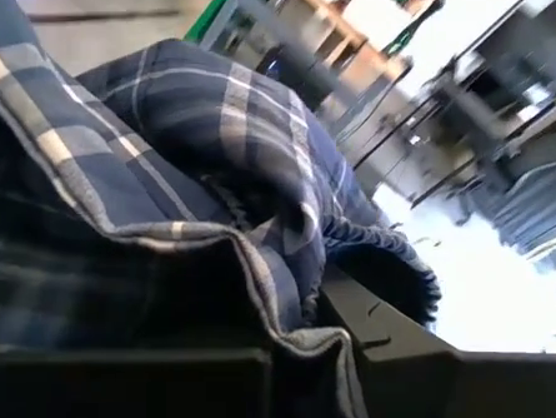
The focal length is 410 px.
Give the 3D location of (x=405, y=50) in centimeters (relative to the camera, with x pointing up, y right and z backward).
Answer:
(109.0, 87.2, -283.8)

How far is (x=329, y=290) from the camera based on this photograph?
8.1 centimetres

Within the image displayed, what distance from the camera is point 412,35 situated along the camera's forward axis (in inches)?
109.49

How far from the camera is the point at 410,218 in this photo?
338.0 cm

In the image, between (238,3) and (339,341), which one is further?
(238,3)

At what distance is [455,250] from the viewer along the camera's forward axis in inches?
140.28

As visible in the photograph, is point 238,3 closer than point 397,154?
Yes

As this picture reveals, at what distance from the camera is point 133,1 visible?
9.430ft

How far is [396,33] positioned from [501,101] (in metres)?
0.79

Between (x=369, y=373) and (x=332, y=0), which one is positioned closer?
(x=369, y=373)

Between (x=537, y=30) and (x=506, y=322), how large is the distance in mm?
2179

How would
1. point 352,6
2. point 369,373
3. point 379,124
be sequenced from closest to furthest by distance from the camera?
1. point 369,373
2. point 352,6
3. point 379,124

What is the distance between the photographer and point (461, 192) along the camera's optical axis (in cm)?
417.2

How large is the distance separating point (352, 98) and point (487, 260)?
213.6 centimetres

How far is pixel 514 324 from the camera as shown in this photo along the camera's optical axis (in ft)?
11.14

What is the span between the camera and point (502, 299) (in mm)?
3550

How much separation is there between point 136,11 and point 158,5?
304 mm

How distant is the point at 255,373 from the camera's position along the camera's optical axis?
3.4 cm

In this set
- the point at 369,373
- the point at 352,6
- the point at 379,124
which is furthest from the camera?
the point at 379,124

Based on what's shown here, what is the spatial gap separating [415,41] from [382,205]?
3.894 feet

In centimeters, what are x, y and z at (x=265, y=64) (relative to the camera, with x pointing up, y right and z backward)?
(98.7, -9.0, -275.3)

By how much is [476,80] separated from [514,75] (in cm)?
22.9

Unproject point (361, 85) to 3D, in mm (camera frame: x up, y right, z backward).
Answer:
(870, 585, -2897)
